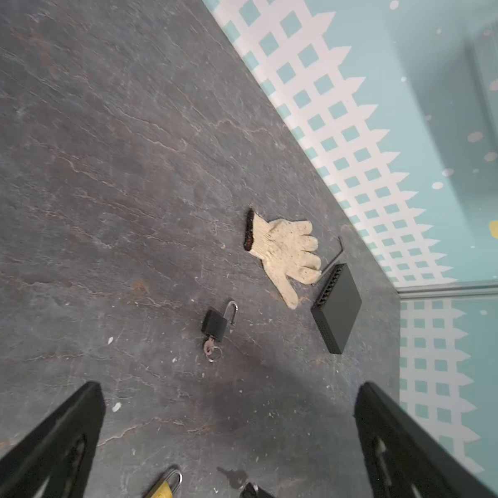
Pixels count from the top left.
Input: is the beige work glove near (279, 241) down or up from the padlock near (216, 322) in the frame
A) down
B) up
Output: B) up
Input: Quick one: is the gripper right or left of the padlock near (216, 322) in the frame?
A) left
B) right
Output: B) right
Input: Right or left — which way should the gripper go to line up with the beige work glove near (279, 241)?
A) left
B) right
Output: B) right
